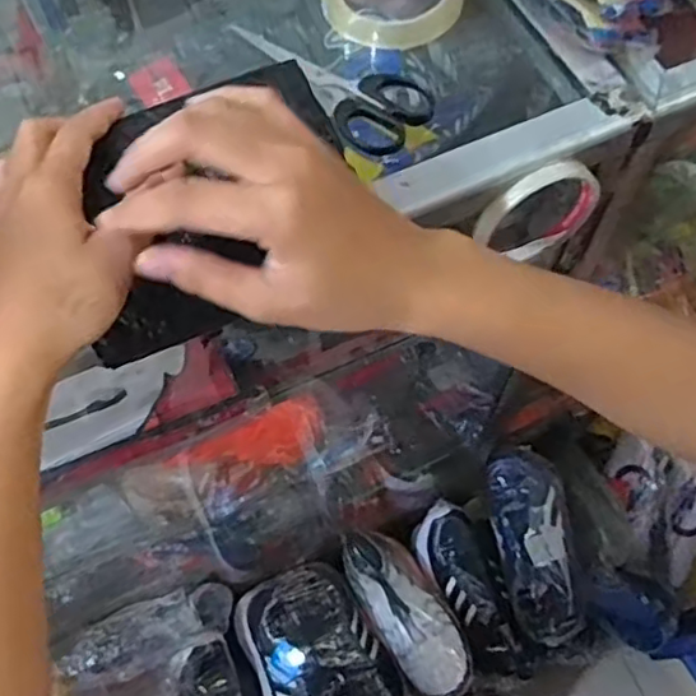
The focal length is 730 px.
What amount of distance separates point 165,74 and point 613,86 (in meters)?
0.35

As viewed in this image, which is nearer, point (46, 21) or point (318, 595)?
point (318, 595)

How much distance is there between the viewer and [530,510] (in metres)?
1.04

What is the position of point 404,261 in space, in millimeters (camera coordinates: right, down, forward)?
(24, -36, 312)

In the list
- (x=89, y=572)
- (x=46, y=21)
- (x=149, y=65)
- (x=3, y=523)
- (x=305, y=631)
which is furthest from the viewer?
(x=46, y=21)

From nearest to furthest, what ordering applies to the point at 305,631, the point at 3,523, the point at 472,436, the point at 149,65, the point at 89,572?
the point at 3,523
the point at 149,65
the point at 89,572
the point at 305,631
the point at 472,436

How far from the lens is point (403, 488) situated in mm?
1149

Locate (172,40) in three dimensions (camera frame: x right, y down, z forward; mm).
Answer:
(-147, -257, 622)

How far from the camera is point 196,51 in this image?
61.1cm

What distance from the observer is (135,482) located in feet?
2.40

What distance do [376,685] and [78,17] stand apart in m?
1.56

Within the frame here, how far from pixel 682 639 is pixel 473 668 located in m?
0.37

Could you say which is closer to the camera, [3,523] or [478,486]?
[3,523]

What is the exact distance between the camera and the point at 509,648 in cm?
104.8

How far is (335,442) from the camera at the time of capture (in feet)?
3.79

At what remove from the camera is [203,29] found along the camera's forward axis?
2.010 feet

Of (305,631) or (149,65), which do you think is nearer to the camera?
(149,65)

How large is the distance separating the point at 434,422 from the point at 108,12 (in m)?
1.28

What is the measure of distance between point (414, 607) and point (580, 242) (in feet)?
2.13

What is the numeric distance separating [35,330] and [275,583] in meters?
0.84

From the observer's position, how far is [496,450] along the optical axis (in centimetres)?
110.1

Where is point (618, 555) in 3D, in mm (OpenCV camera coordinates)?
(421, 323, 1134)

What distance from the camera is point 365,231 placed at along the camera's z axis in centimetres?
30.0
